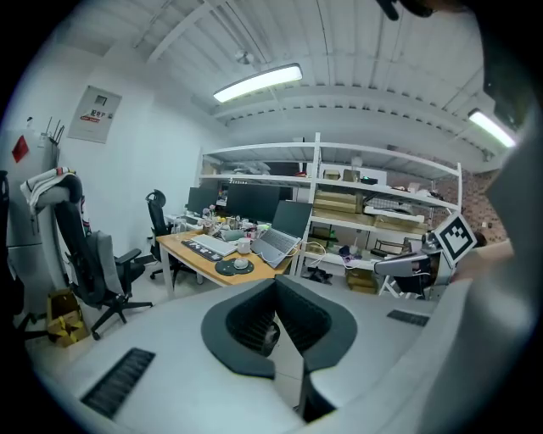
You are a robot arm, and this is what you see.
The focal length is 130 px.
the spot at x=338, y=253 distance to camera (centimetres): 140.9
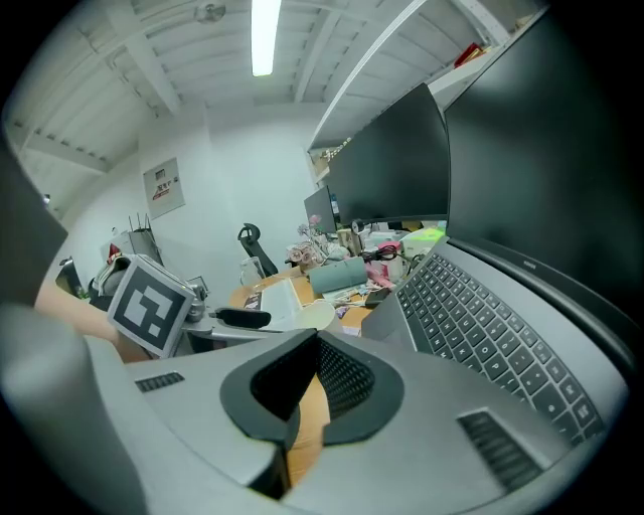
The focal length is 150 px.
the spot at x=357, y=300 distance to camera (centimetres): 42.8
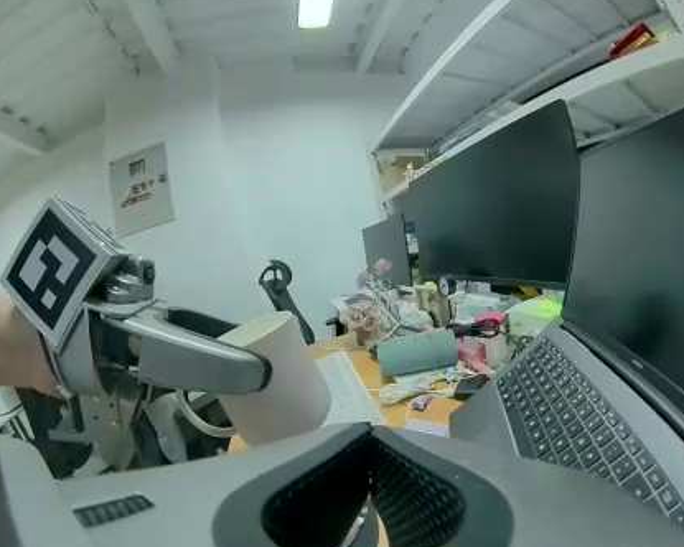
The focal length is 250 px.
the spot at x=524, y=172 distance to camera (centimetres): 42.4
